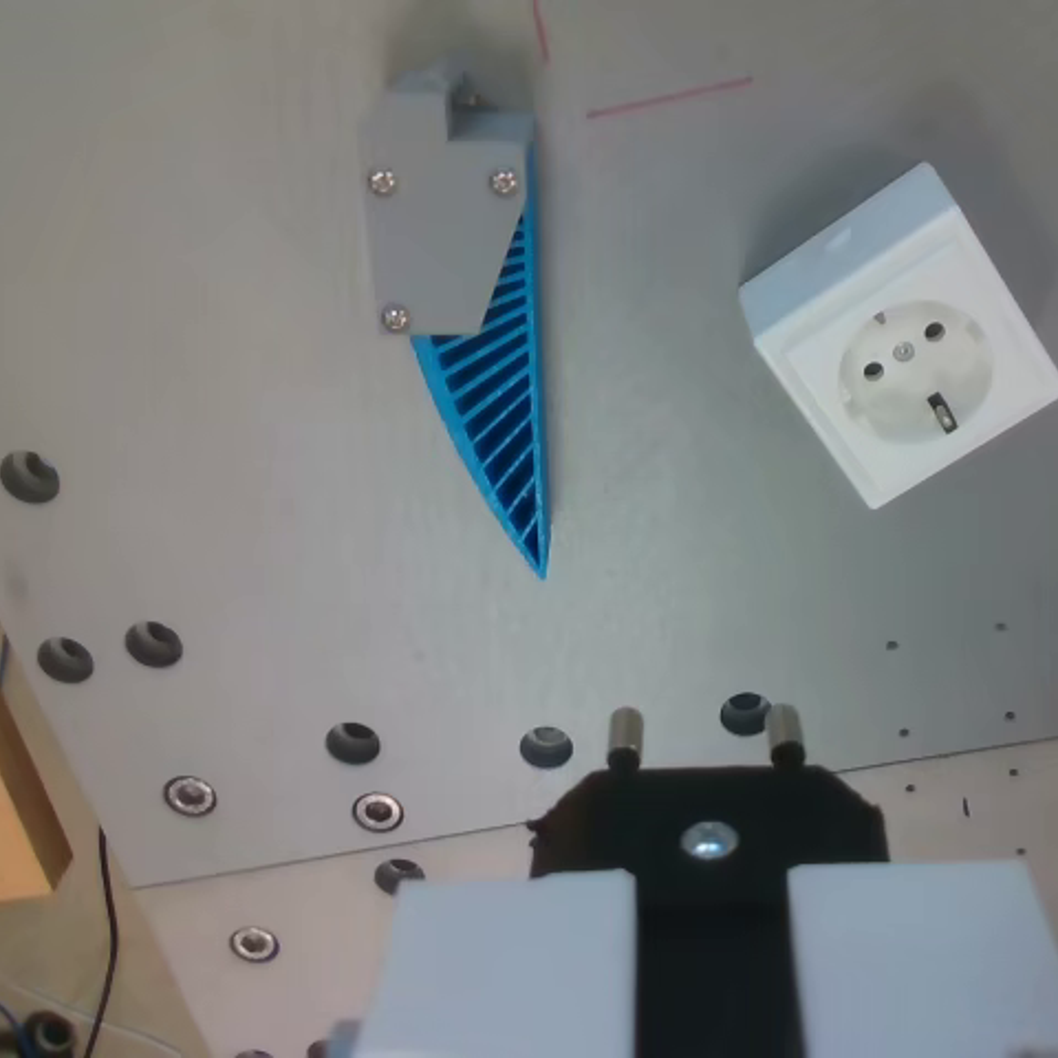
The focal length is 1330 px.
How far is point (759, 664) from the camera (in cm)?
44.4
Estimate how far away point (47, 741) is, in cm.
47.5
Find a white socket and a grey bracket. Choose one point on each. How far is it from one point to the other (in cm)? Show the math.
White socket: pixel (887, 325), depth ≈ 35.1 cm
Grey bracket: pixel (441, 159), depth ≈ 32.8 cm
Difference in the image plane ≈ 11.9 cm
Depth difference = 35.1 - 32.8 = 2.3 cm
Distance = √(difference in the image plane² + depth difference²) = √(11.9² + 2.3²) = 12.1 cm
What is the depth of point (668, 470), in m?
0.409
